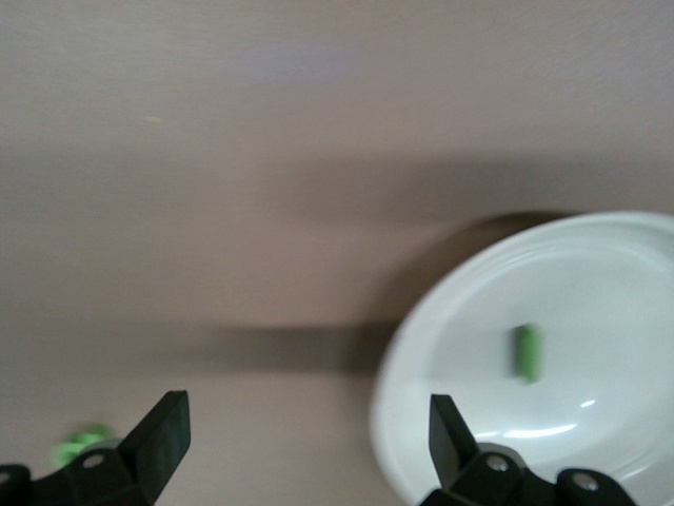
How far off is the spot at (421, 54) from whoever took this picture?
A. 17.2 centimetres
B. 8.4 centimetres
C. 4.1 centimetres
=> A
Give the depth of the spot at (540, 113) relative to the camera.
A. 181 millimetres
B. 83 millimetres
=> A
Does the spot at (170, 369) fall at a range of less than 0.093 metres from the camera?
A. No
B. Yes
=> A
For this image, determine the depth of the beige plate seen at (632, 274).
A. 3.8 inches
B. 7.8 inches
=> B
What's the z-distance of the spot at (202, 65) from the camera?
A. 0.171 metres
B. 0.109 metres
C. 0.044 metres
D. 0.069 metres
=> A
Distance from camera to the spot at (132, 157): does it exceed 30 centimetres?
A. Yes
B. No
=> B
